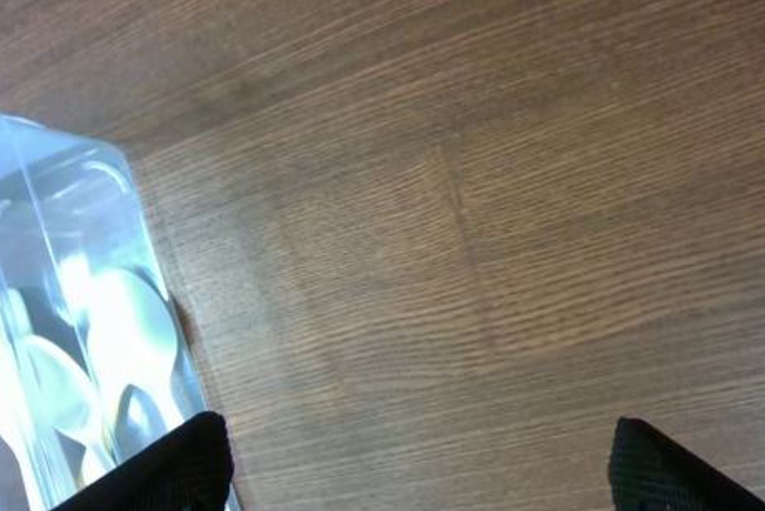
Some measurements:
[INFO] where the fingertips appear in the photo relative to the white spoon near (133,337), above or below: below
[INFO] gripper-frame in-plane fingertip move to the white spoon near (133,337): left by 5.7 inches, down by 3.3 inches
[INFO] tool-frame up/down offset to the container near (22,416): down by 5.0 inches
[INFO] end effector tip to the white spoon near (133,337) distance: 8.9 inches
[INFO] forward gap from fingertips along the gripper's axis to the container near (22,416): 5.6 inches
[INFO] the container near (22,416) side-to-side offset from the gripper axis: left by 8.2 inches
